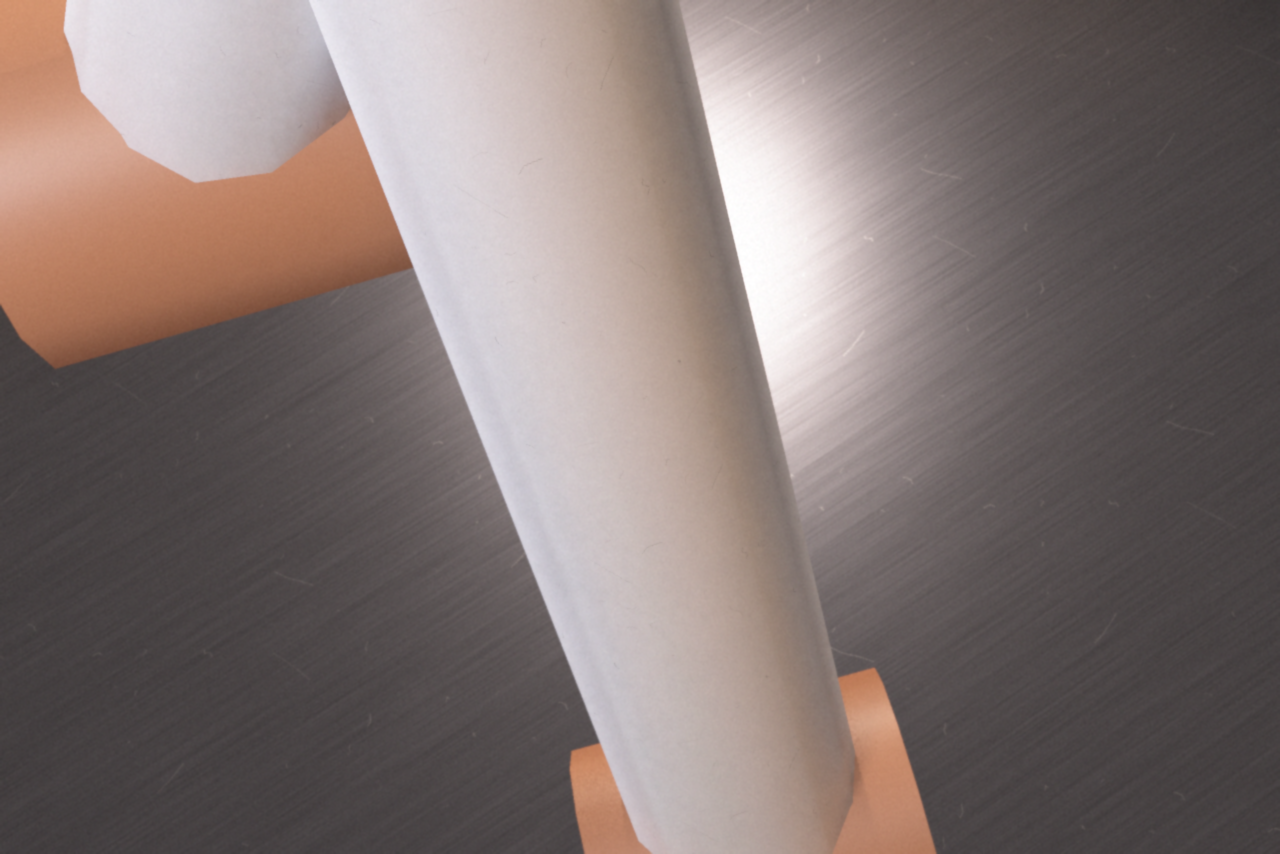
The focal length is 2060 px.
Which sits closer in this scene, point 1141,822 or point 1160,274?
point 1141,822

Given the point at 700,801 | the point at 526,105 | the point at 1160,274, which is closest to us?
the point at 526,105

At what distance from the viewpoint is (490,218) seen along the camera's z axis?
44.4 cm

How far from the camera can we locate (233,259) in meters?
0.503

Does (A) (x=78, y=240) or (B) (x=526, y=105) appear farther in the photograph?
(A) (x=78, y=240)

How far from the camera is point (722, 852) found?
2.071 ft

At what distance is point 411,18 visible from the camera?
16.02 inches

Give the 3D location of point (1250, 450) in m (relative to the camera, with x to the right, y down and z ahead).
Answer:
(0.286, 0.011, 0.963)

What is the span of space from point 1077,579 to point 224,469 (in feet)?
1.414

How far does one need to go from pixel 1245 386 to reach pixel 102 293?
636 mm

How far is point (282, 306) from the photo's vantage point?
1103mm

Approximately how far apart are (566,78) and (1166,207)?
2.237 feet

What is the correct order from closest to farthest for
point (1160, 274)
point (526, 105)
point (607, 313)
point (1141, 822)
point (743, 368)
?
point (526, 105) → point (607, 313) → point (743, 368) → point (1141, 822) → point (1160, 274)

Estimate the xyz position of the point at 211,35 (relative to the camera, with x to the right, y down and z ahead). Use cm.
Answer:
(-9.2, -8.4, 44.2)

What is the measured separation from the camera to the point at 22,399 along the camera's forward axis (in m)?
1.100

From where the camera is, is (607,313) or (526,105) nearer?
(526,105)

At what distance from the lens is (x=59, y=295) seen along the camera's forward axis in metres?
0.501

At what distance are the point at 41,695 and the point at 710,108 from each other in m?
0.466

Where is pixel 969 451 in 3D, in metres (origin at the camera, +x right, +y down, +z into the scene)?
(0.158, 0.012, 0.987)

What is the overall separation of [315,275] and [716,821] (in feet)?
0.703

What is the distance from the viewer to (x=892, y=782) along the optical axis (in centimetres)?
65.7

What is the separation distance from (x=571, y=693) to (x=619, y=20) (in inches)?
22.57

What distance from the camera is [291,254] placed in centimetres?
50.5
